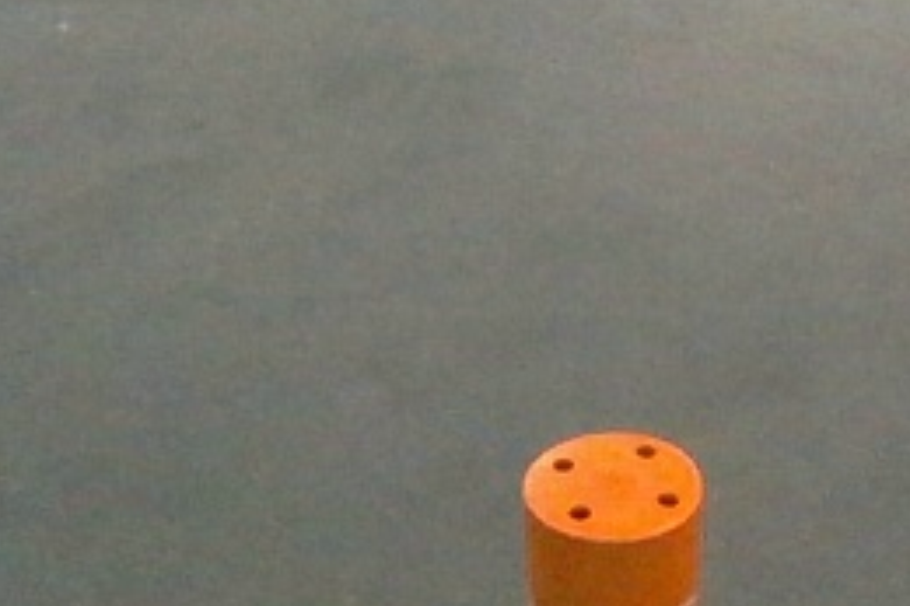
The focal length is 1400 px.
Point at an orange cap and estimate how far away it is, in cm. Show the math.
Pixel: (614, 600)
Endpoints: (530, 602), (698, 602)
Size in pixels = 698 - 530 = 168 px
Actual size ~ 4.2 cm
Distance = focal length * actual size / size in pixels = 1400 * 4.2 / 168 = 35.0 cm
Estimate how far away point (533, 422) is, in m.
0.524
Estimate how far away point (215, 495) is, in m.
0.480
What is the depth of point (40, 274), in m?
0.627
